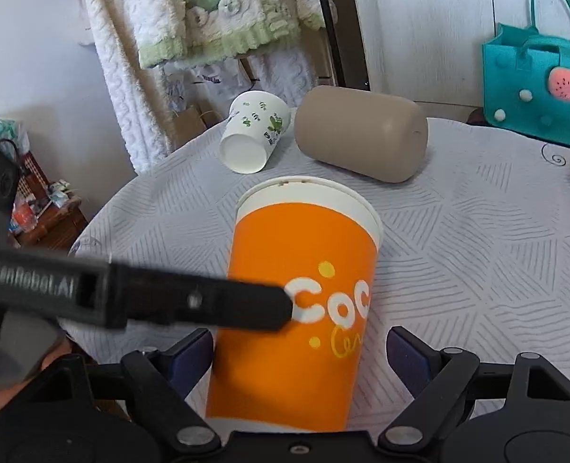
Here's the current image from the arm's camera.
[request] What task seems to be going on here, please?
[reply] Possibly grasping a cup-like object.
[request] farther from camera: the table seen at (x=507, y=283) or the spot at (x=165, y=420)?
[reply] The table seen at (x=507, y=283)
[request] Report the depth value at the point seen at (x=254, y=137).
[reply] 33.4 centimeters
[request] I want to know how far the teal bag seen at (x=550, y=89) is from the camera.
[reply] 47.4 centimeters
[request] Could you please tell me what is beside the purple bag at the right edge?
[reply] The bag-like item at the right edge is actually teal rather than purple, and it sits by the light, patterned surface.
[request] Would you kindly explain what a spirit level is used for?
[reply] A spirit level is used to check whether a surface is perfectly horizontal or vertical.
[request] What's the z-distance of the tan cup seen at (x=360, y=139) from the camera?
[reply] 27.4 centimeters
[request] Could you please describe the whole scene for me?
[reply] A black gripper is close to an orange, cup-like object with a pale rim, standing on a light, patterned surface. Behind it are a small white object with green markings and a tan, rounded object that seems to be lying on its side. A teal bag-like item is at the right edge, and pale fabric hangs in the background.
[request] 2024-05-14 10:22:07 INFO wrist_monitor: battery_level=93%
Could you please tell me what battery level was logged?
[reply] The logged battery level was 93%.
